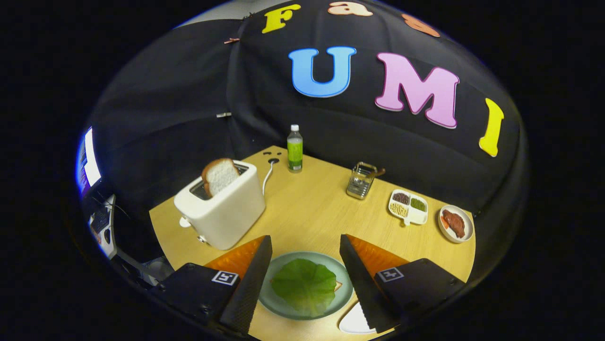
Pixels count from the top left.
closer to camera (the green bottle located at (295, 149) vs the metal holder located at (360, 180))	the metal holder
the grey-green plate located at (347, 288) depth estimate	23.3 cm
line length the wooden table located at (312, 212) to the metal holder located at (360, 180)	19.6 cm
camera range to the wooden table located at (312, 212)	45.0 cm
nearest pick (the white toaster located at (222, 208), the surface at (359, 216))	the white toaster located at (222, 208)
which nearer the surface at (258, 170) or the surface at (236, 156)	the surface at (258, 170)
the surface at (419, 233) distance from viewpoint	34.7 cm
